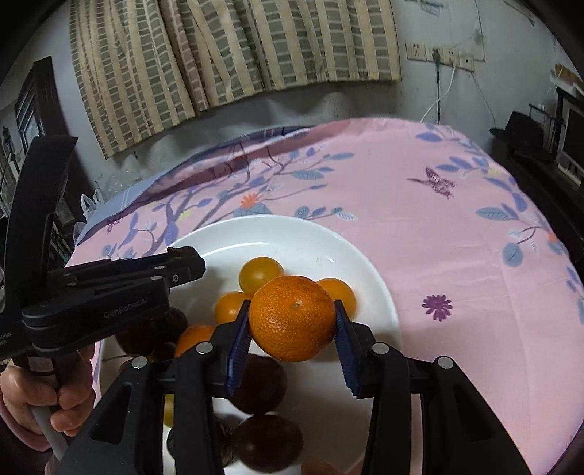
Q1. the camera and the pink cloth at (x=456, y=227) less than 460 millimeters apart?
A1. Yes

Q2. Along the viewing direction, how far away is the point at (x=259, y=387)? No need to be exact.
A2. ~107 millimeters

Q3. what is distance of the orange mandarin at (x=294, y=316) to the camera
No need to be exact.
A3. ~94 millimeters

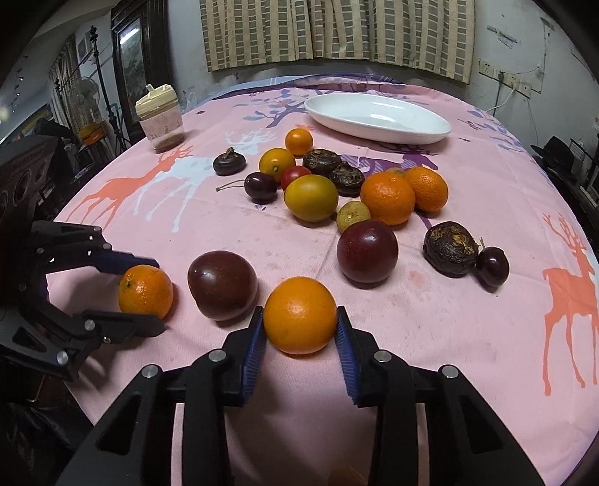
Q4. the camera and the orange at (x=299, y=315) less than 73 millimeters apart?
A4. No

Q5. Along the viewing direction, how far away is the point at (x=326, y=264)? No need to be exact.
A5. ~155 millimeters

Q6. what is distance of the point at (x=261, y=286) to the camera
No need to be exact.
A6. ~148 millimeters

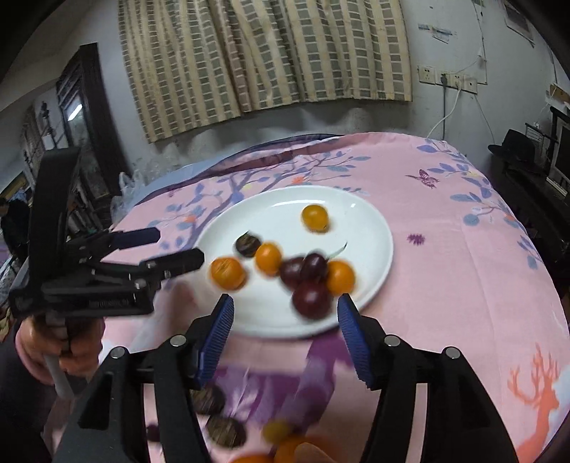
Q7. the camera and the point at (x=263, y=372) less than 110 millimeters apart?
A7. No

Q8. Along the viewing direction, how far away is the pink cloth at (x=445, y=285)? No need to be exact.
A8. ~197 millimeters

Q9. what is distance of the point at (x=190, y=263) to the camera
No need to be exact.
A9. ~151 millimeters

